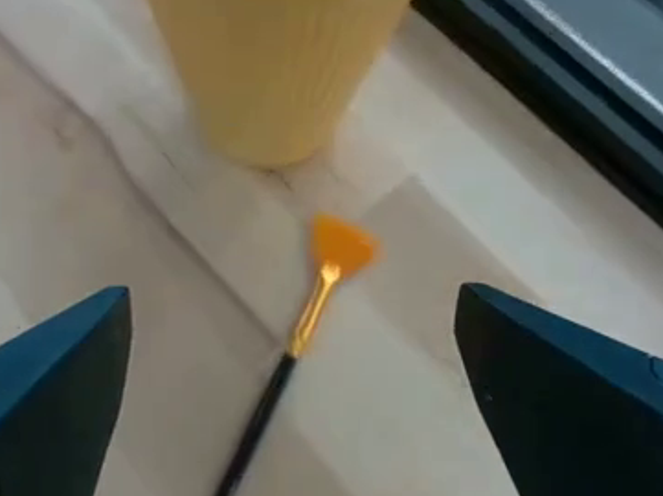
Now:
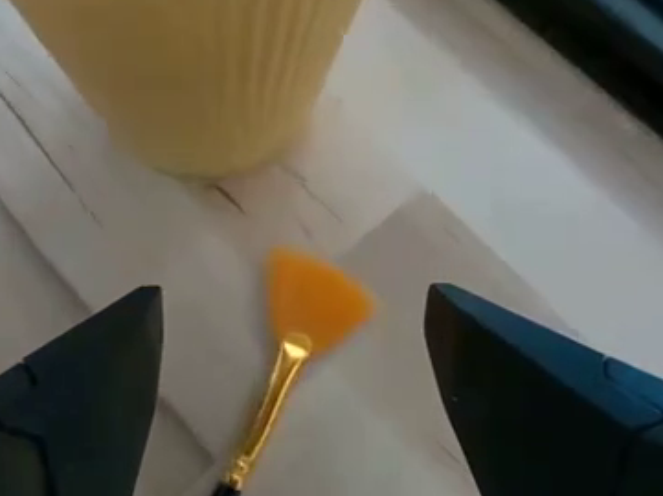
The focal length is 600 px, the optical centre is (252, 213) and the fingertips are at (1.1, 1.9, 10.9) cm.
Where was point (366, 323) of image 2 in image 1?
[377, 260]
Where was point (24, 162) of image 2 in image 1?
[147, 158]
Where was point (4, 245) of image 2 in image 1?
[136, 209]
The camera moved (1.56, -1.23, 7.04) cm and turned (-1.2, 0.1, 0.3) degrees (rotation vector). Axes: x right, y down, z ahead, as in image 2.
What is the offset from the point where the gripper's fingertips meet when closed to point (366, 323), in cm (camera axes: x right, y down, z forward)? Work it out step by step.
Same point in image 1: (377, 260)
Lens distortion: small
With the camera's turn undone = (377, 260) rotated by (1.2, -0.1, -0.3) degrees = (376, 247)
Shift in y = 247 - 323 = -76 px
Pixels from centre = 247 - 213 = 34 px
Depth = (focal length * move down - pixels from centre * move ahead) / shift = (600 * (-1.23) - 34 * 7.04) / (-76) = (-738 - 239.36) / (-76) = -977.36 / (-76) = 12.9 cm
Right of the camera = (x - centre x) * depth / focal length = (366 - 252) * 12.9 / 600 = 2.5 cm
Down from the camera = (y - centre y) * depth / focal length = (323 - 213) * 12.9 / 600 = 2.4 cm
From the fingertips = (right, down, depth) - fingertips = (2.5, 2.4, 12.9) - (1.1, 1.9, 10.9) = (1.4, 0.5, 2.0) cm
Between the fingers? no
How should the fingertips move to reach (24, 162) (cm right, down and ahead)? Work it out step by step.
Same point in image 1: (147, 158)
Lens distortion: small
With the camera's turn undone = (147, 158) rotated by (1.2, -0.1, -0.3) degrees = (145, 146)
Shift in x = 145 - 24 = 121 px
Pixels from centre = 145 - 252 = -107 px
Depth = (focal length * move right - pixels from centre * move ahead) / shift = (600 * 1.56 - (-107) * 7.04) / 121 = (936 - (-753.28)) / 121 = 1689.28 / 121 = 14.0 cm
Right of the camera = (x - centre x) * depth / focal length = (24 - 252) * 14.0 / 600 = -5.3 cm
Down from the camera = (y - centre y) * depth / focal length = (162 - 213) * 14.0 / 600 = -1.2 cm
From the fingertips = (right, down, depth) - fingertips = (-5.3, -1.2, 14.0) - (1.1, 1.9, 10.9) = (-6.4, -3.1, 3.1) cm
Between the fingers? no
